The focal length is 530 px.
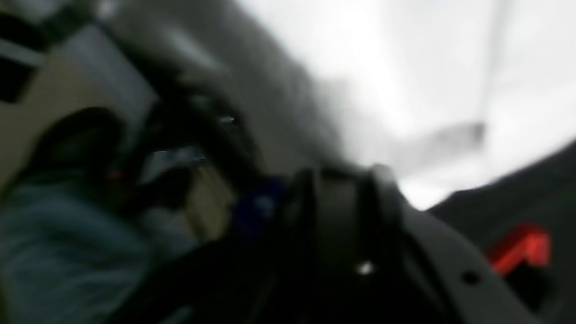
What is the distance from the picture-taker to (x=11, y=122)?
0.88 metres

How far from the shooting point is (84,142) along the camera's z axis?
821 mm

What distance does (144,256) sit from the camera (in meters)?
0.68

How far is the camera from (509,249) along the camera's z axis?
0.616 ft

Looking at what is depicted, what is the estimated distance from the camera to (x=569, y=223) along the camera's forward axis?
0.764ft

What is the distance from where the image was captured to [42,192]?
0.78 meters

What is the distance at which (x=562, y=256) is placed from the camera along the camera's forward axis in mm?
258
